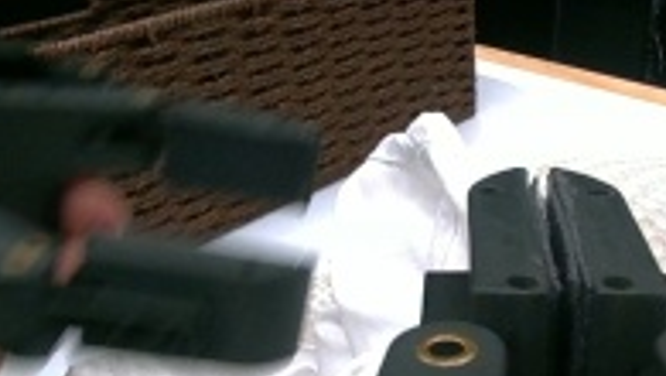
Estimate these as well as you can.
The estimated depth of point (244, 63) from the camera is 387mm.
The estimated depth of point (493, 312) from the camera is 78mm.
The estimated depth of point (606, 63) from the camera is 1522mm.
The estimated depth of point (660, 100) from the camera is 505mm.
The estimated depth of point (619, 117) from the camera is 475mm.
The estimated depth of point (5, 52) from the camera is 203mm.
